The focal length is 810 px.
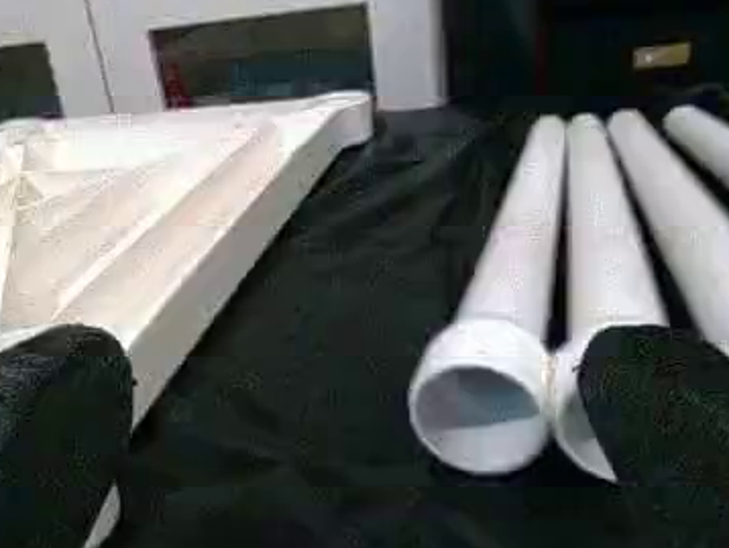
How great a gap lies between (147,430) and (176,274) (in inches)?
3.75

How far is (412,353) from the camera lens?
1.140 ft

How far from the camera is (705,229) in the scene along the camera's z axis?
1.201 feet

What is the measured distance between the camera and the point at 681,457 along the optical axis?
0.08 m

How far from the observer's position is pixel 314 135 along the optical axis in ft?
1.97

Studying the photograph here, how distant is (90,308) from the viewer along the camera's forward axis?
371 millimetres

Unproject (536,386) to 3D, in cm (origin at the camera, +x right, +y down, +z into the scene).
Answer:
(5.8, 3.8, 27.6)

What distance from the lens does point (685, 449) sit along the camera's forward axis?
82 millimetres

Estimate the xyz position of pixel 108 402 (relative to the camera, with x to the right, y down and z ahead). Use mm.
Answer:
(-30, 15, 90)

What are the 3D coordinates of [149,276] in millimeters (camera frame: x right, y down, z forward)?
(-106, 1, 389)

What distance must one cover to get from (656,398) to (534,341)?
21.3 centimetres

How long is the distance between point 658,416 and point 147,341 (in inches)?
10.92

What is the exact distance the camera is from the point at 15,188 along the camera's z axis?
25.83 inches

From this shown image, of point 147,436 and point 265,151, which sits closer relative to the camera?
point 147,436

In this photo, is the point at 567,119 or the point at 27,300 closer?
the point at 27,300

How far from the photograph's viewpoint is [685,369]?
8.6 cm

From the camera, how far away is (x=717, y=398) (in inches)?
3.15

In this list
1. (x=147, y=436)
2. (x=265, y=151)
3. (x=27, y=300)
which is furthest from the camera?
(x=265, y=151)

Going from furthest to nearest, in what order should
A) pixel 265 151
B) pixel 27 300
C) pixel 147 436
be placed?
1. pixel 265 151
2. pixel 27 300
3. pixel 147 436

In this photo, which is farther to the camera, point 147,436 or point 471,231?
point 471,231

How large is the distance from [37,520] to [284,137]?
581 mm
